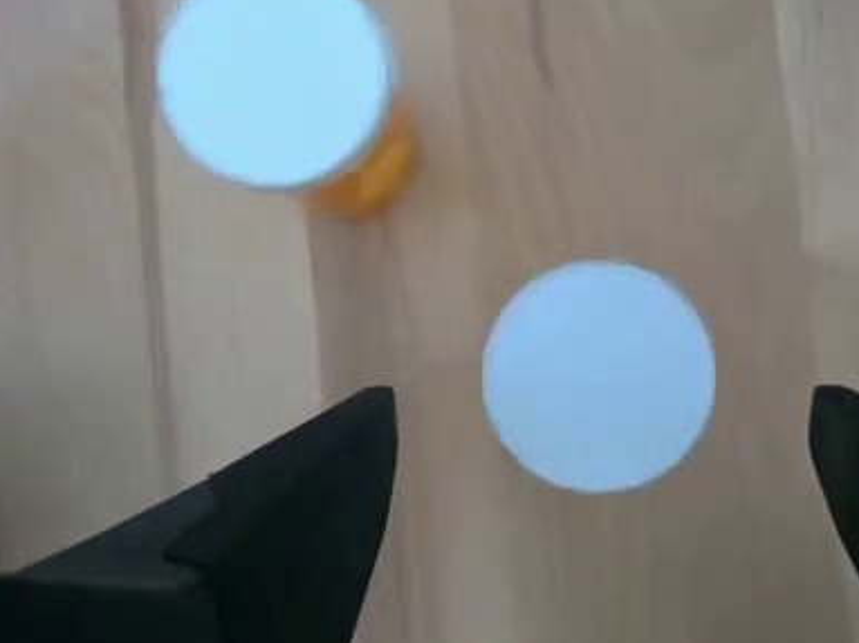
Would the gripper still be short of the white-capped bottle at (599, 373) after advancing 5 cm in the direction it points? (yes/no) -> no
